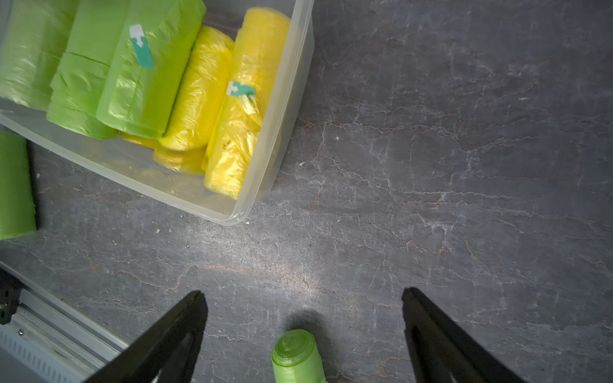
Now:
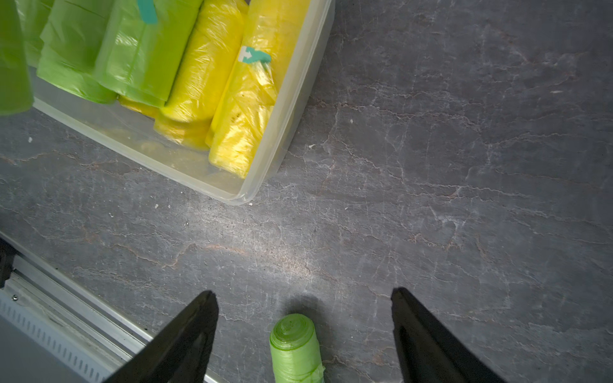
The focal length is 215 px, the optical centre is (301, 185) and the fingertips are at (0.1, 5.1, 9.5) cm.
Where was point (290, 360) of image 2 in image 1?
[292, 377]
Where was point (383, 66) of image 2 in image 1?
[362, 86]
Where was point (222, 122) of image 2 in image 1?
[214, 149]
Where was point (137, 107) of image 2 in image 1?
[137, 140]
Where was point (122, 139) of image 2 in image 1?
[123, 170]
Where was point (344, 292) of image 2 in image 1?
[343, 304]
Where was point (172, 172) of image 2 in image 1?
[170, 198]
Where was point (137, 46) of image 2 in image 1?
[136, 87]
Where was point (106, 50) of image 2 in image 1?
[108, 93]
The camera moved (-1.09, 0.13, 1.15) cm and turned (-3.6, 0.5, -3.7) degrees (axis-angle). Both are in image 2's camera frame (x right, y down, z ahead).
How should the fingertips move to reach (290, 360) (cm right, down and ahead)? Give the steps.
In image 1: (292, 377)
Lens distortion: small, but non-square pixels can throw off triangulation
Depth by eye ~ 20.8 cm
Right of the camera ~ -1.1 cm
Down from the camera ~ 15.9 cm
Offset = (right, down, depth) - fingertips = (-1.1, 15.9, 20.8) - (0.1, 5.1, 9.5) = (-1.2, 10.8, 11.3) cm
Would the fingertips close on that exact spot? no
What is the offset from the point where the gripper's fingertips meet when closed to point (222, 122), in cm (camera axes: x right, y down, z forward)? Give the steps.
In image 1: (214, 149)
Lens distortion: small
Without the rotation = (214, 149) rotated by (3.6, -0.5, 3.7) degrees = (214, 129)
Shift in x = 214 - 222 = -8 px, too small to triangulate
Depth by eye ~ 16.1 cm
Right of the camera ~ -6.0 cm
Down from the camera ~ -4.4 cm
Offset = (right, down, depth) - fingertips = (-6.0, -4.4, 16.1) - (0.1, 5.1, 9.5) = (-6.1, -9.5, 6.6) cm
Would the fingertips close on that exact spot? no
